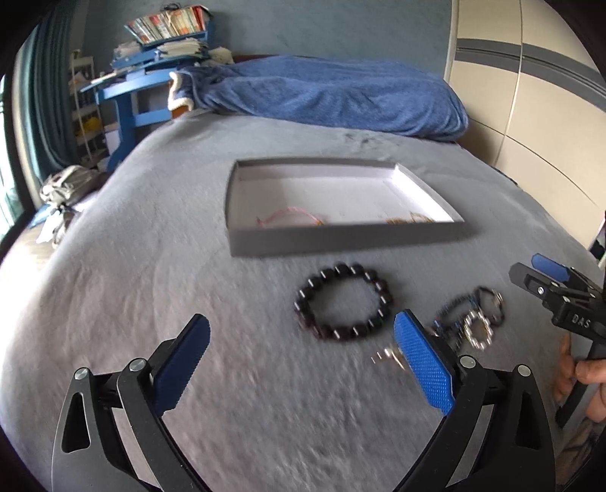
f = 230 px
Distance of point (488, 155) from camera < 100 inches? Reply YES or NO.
YES
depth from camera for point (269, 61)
Around 36.3 inches.
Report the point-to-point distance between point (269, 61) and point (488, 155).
Looks like 60.4 inches.
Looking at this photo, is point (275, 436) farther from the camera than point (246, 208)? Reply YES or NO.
NO
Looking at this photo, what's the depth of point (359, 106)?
The camera is 32.9 inches from point (359, 106).
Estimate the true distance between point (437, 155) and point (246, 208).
About 28.1 inches apart.
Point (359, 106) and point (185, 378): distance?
Around 41.3 inches.
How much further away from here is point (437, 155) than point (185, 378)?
Roughly 23.3 inches farther from the camera.
